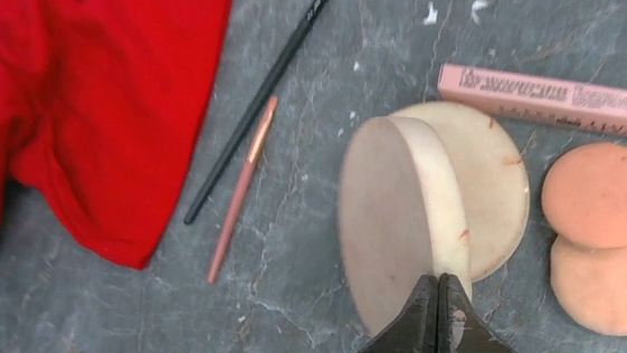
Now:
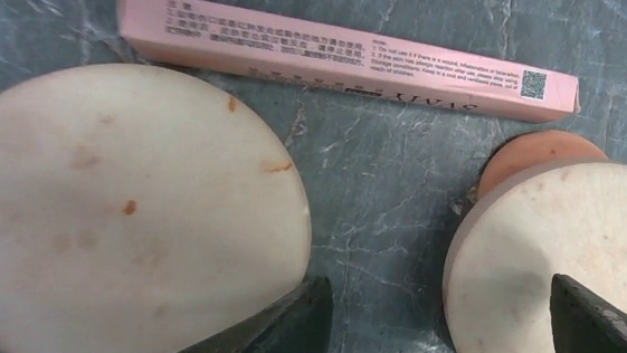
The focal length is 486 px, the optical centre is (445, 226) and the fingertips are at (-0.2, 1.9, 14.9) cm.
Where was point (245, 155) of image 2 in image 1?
[494, 153]
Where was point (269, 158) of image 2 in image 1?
[508, 155]
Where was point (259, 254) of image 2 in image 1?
[494, 212]
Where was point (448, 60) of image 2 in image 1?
out of view
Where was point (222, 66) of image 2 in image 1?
[487, 104]
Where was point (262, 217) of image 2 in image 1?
[499, 191]
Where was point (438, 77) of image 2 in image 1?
[619, 109]
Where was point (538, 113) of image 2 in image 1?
out of view
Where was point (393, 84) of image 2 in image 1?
[587, 114]
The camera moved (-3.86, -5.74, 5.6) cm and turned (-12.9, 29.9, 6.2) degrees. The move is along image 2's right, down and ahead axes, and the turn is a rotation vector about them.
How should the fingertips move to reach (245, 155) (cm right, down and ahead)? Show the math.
Match in image 1: (494, 153)
Lens distortion: small
Corrected for the turn = (494, 153) rotated by (12.9, -29.9, -6.2) degrees = (204, 29)
Disparity in y = 29 - 155 = -126 px
Pixels from centre = 29 - 226 = -197 px
Depth = (focal length * move down - pixels from centre * move ahead) / disparity = (486 * (-5.74) - (-197) * 5.6) / (-126) = (-2789.64 - (-1103.2)) / (-126) = -1686.44 / (-126) = 13.4 cm
Right of the camera = (x - centre x) * depth / focal length = (245 - 445) * 13.4 / 486 = -5.5 cm
Down from the camera = (y - centre y) * depth / focal length = (155 - 226) * 13.4 / 486 = -2.0 cm
Offset = (right, down, depth) - fingertips = (-5.5, -2.0, 13.4) - (-0.2, 1.9, 14.9) = (-5.3, -3.9, -1.5) cm
Between the fingers? no
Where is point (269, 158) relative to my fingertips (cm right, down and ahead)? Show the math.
Match in image 1: (508, 155)
Lens distortion: small
Corrected for the turn = (508, 155) rotated by (12.9, -29.9, -6.2) degrees = (222, 32)
Disparity in y = 32 - 158 = -126 px
Pixels from centre = 32 - 226 = -194 px
Depth = (focal length * move down - pixels from centre * move ahead) / disparity = (486 * (-5.74) - (-194) * 5.6) / (-126) = (-2789.64 - (-1086.4)) / (-126) = -1703.24 / (-126) = 13.5 cm
Right of the camera = (x - centre x) * depth / focal length = (269 - 445) * 13.5 / 486 = -4.9 cm
Down from the camera = (y - centre y) * depth / focal length = (158 - 226) * 13.5 / 486 = -1.9 cm
Offset = (right, down, depth) - fingertips = (-4.9, -1.9, 13.5) - (-0.2, 1.9, 14.9) = (-4.7, -3.8, -1.4) cm
Between the fingers? no
